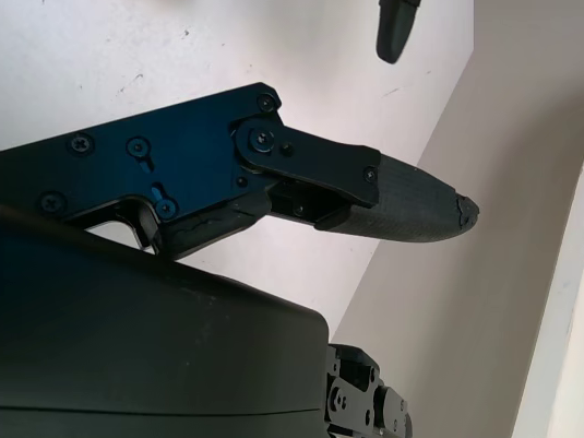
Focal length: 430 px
Check if point column 577, row 194 is closer to camera than point column 162, row 40. Reply YES or NO. NO
Estimate the camera's range to point column 92, row 106. Use millimetres. approximately 251 millimeters
Which is at less depth: point column 489, row 311 or point column 106, row 119? point column 106, row 119
Depth reading at point column 486, row 411 in millimetres? approximately 816 millimeters
